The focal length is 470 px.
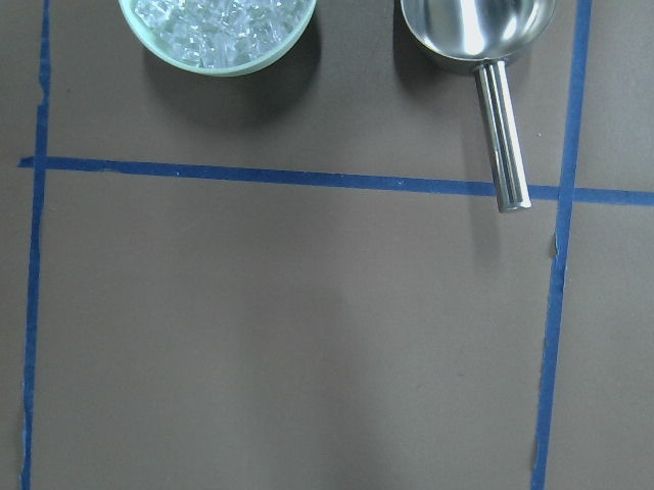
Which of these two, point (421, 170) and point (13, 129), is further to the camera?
point (13, 129)

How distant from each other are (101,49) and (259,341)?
0.841ft

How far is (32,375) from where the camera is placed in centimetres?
38.0

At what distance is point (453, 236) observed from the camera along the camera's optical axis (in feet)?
1.14

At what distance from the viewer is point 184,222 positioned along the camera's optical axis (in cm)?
36.4

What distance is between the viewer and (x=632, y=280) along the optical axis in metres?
0.34

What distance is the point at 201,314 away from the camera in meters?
0.37

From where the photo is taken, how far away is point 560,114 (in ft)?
1.11

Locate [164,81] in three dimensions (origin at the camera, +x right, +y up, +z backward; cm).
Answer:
(-12.6, 12.4, -36.1)

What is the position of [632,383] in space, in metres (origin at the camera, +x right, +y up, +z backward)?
(0.220, -0.101, -0.341)

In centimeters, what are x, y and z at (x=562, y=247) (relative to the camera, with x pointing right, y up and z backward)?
(16.9, -0.3, -34.2)

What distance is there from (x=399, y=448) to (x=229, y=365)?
0.471ft

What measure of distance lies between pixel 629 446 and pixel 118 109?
0.46 m

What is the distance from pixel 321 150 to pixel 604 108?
0.20m

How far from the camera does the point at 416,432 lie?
355mm

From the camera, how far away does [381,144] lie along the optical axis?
0.35 m

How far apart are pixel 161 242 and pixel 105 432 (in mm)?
160

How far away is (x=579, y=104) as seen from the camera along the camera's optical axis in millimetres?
337

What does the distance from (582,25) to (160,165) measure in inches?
12.83

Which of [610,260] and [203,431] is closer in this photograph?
[610,260]
